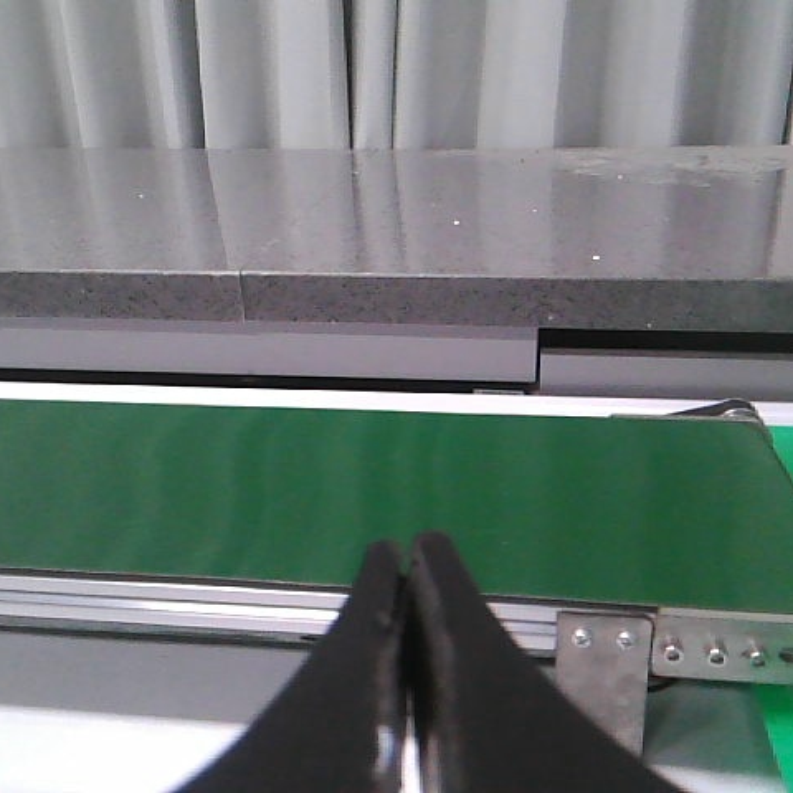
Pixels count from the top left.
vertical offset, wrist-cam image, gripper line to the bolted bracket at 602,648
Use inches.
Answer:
Down: 5.0 in
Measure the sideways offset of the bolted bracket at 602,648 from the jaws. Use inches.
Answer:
Right: 2.8 in
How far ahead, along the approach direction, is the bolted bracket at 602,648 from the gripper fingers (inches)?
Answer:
Roughly 5.7 in
